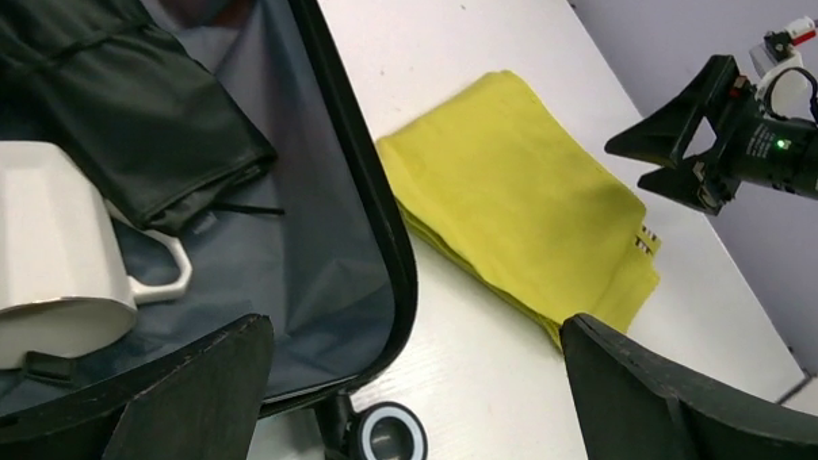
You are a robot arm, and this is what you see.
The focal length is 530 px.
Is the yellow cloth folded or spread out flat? Folded
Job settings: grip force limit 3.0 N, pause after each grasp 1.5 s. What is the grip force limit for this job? 3.0 N
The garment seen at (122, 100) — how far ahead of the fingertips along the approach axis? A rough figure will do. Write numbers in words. twenty-one centimetres
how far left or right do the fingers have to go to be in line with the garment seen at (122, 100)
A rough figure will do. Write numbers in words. twenty centimetres left
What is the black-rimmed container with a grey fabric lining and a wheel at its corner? A suitcase
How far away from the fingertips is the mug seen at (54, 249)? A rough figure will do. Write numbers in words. twenty-three centimetres
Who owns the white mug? Can't tell from the photo
